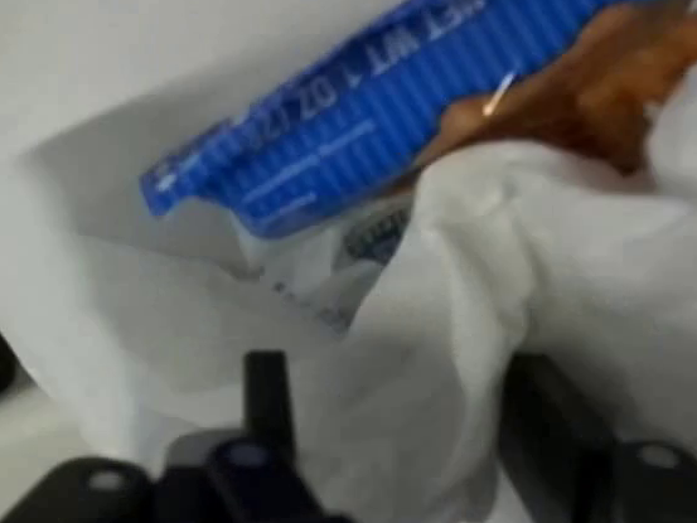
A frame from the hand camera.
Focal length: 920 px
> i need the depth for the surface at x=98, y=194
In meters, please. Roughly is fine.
Estimated at 0.19 meters.
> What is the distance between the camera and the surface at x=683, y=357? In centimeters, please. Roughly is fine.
That's 15 centimeters.
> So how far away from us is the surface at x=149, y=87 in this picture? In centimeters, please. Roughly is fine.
It's about 17 centimeters away.
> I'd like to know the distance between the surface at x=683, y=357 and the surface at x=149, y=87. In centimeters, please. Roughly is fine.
They're about 10 centimeters apart.
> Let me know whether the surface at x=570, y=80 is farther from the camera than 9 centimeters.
Yes
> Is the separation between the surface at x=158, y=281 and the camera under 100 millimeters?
No
